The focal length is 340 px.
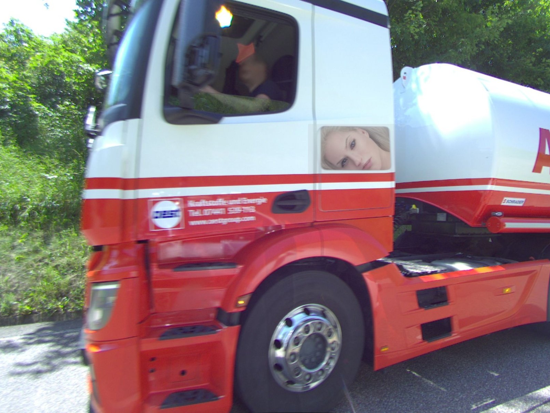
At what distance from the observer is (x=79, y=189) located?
21.7 ft

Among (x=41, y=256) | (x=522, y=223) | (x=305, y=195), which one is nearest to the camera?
(x=305, y=195)

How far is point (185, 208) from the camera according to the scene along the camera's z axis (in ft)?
9.10

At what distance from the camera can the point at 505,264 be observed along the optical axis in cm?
334

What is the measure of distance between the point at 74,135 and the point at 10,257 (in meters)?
3.57

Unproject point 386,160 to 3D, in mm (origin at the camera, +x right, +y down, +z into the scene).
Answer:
(926, -368, 2743)

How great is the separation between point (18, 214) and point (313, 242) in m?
5.76

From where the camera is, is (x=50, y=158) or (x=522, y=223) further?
(x=50, y=158)

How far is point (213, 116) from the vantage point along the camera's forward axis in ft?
7.85

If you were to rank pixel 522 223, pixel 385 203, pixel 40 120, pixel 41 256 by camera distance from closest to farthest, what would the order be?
pixel 385 203 → pixel 522 223 → pixel 41 256 → pixel 40 120

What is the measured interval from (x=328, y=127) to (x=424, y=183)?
108cm

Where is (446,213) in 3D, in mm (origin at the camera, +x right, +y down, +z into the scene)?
(2460, 93, 4687)

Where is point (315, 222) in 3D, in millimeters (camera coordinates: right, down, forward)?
(303, 113, 2485)

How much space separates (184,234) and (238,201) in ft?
2.39

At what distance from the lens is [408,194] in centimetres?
287

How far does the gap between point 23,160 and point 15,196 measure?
113 centimetres

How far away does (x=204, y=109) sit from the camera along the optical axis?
238 centimetres

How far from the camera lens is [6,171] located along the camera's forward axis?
21.4ft

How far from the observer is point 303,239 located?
2.68 metres

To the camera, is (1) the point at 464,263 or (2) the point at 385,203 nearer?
(2) the point at 385,203

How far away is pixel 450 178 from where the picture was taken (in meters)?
4.18

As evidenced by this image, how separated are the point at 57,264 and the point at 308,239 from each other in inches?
182

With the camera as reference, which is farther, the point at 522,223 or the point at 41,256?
the point at 41,256
